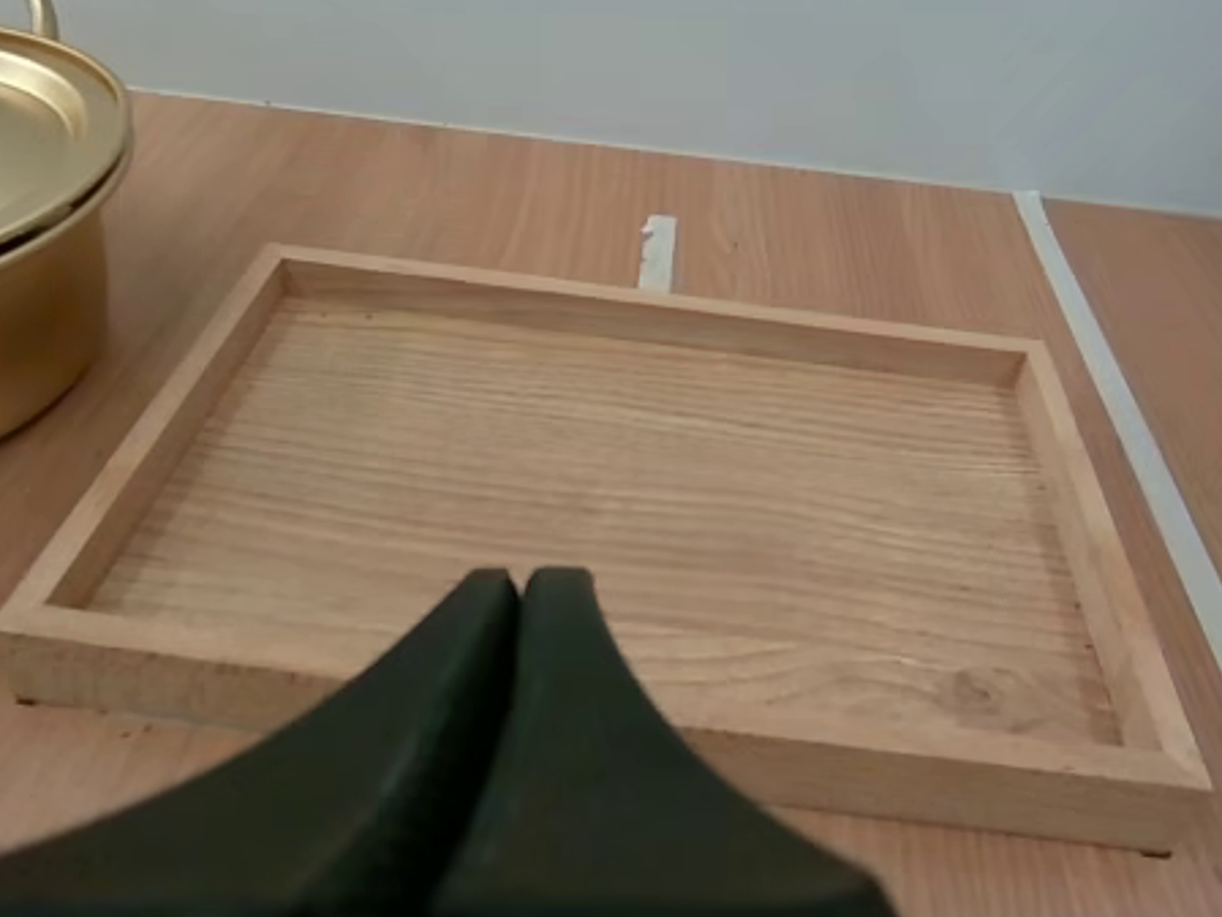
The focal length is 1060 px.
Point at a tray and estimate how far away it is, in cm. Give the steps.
Pixel: (842, 529)
Edges: (105, 470), (1142, 603)
Size in pixels = √((1142 − 105)² + (603 − 470)²) = 1045 px
Actual size ≈ 25.8 cm
Depth = focal length × actual size / size in pixels = 1060 × 25.8 / 1045 = 26.2 cm
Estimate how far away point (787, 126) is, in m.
0.471
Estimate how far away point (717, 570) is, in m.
0.273
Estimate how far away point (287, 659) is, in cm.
22.1
